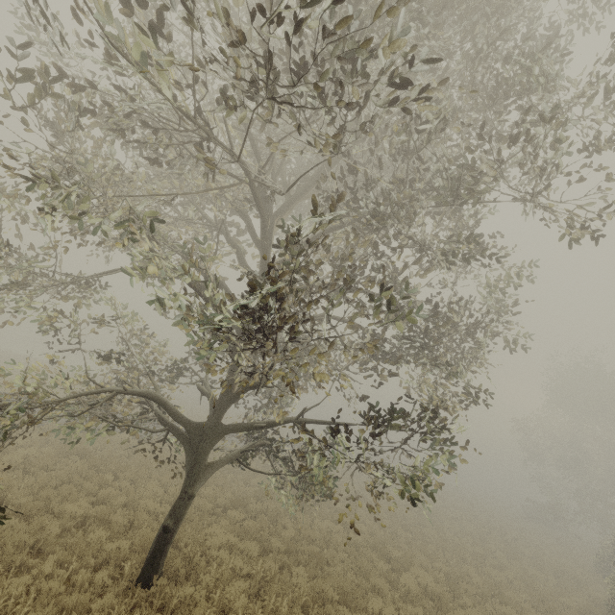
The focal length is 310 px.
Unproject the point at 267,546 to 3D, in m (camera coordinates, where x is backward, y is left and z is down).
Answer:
(-10.66, 1.38, 8.28)

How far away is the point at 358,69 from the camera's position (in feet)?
12.1

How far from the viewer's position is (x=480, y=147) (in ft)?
23.3

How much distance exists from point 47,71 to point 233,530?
501 inches

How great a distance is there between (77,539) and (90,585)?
1.68 meters

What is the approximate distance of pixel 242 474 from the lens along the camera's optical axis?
17531 mm

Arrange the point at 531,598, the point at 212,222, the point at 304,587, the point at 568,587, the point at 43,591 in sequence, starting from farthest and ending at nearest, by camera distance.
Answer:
1. the point at 568,587
2. the point at 531,598
3. the point at 212,222
4. the point at 304,587
5. the point at 43,591

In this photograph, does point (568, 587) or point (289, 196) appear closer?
point (289, 196)

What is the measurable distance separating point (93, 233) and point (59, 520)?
8.83m

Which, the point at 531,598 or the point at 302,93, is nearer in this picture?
the point at 302,93

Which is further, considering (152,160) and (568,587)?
(568,587)

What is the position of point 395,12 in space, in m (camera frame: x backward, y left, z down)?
(-2.18, -0.62, -2.09)

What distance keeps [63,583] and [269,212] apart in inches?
400

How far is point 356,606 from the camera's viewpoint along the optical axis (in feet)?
29.2

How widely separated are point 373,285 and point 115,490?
12.5 metres

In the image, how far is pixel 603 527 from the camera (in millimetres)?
30516

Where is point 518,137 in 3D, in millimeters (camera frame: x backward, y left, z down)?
(-5016, -3440, -2766)

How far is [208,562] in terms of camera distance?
889cm

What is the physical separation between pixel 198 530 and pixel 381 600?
236 inches

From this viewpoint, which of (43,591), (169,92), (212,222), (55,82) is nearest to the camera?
(169,92)

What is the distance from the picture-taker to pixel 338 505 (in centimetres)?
1727

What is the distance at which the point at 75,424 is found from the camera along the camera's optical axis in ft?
28.8

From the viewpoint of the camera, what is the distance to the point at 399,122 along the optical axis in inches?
141
